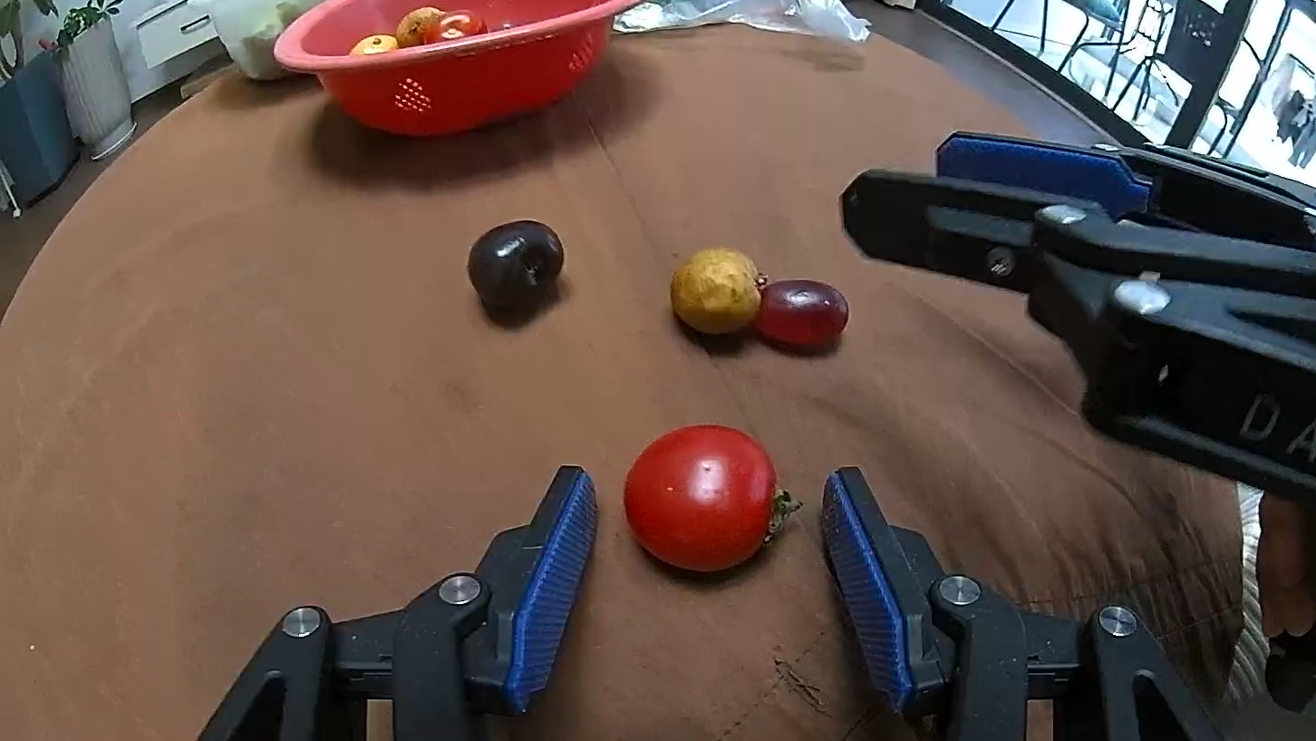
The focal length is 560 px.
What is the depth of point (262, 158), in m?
0.214
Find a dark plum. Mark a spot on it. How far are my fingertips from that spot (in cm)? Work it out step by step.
Where the fingertips would meet: at (707, 485), depth ~ 13.1 cm
Dark plum: at (515, 271), depth ~ 15.2 cm
Ahead = object depth - fingertip depth = 15.2 - 13.1 = 2.1 cm
Right of the fingertips ~ -5.4 cm
Down from the fingertips ~ -5.4 cm
Total distance = sqrt(ahead**2 + right**2 + down**2) = sqrt(2.1**2 + (-5.4)**2 + (-5.4)**2) = 7.9 cm
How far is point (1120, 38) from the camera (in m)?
1.732
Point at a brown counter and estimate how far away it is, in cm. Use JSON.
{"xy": [273, 394], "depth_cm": 13.3}
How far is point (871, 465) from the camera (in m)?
0.143
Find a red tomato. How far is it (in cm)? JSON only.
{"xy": [701, 498], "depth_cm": 10.7}
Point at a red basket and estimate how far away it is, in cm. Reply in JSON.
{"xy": [472, 40], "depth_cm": 16.7}
